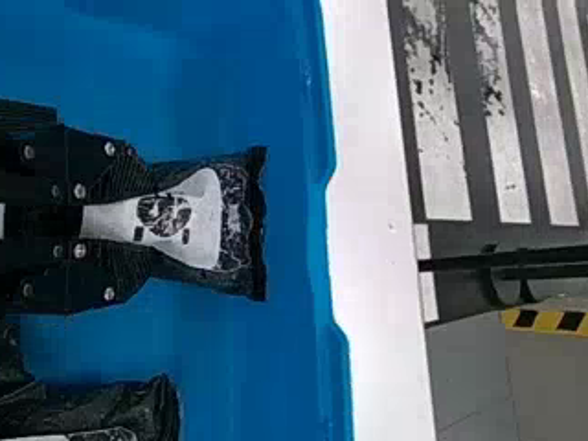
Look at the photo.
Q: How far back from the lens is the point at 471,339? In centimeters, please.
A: 183.2 cm
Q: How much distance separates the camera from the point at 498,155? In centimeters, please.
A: 232.1 cm
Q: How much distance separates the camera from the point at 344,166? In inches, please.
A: 13.2 in
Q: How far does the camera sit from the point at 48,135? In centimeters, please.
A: 12.5 cm
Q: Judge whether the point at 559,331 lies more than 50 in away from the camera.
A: yep
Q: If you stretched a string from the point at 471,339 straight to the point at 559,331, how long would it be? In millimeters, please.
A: 416 mm
